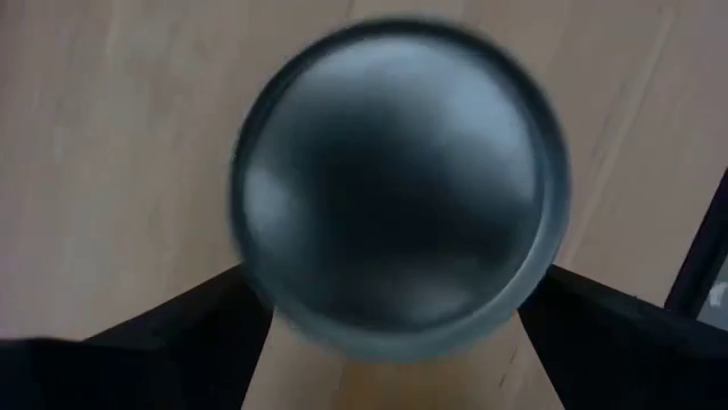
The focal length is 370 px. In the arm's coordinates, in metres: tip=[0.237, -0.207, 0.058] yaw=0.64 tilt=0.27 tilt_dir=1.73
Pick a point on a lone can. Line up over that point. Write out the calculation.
Lone can: at (397, 199)
Going straight down, the gripper lands at: (400, 272)
Offset right in the image ≈ -0.008 m
Offset up in the image ≈ 0.025 m
Image right, in the arm's axes = (cos(yaw), sin(yaw)) = (cos(0.64), sin(0.64)) = (0.802, 0.597)
Image up, in the arm's axes = (-sin(yaw), cos(yaw)) = (-0.597, 0.802)
Move = offset right × image right + offset up × image up = -0.008 × (0.802, 0.597) + 0.025 × (-0.597, 0.802) = (-0.021, 0.015) m
Goal = tip + move = (0.237, -0.207) + (-0.021, 0.015) = (0.216, -0.192) m
Distance to move = √((-0.021)² + 0.015²) = 0.026 m
Lined up to begin with (within 0.02 m)? 0.026 ≥ 0.02, so no
